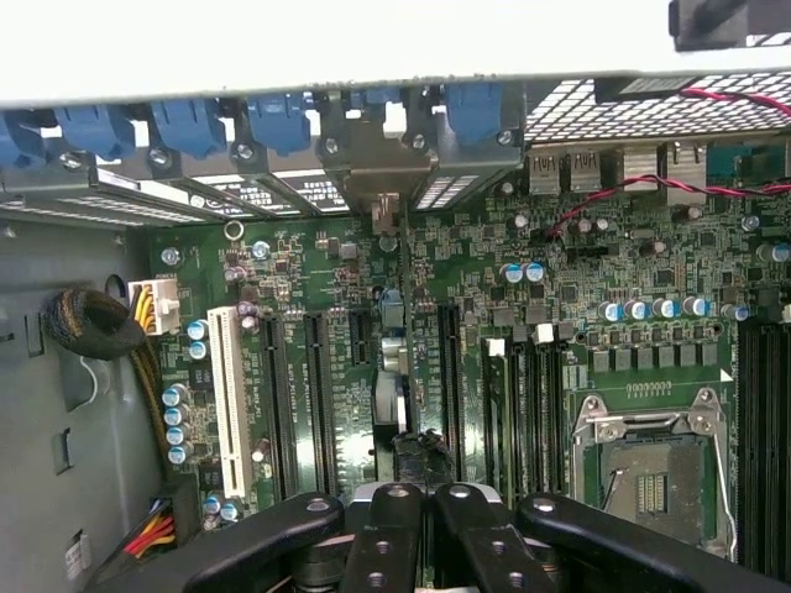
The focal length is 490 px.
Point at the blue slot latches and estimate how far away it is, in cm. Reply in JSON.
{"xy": [186, 122], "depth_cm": 10.0}
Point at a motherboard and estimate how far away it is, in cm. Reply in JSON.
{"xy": [494, 321], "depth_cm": 22.5}
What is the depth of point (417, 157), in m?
0.114
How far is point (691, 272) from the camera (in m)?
0.228
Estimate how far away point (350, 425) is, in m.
0.230
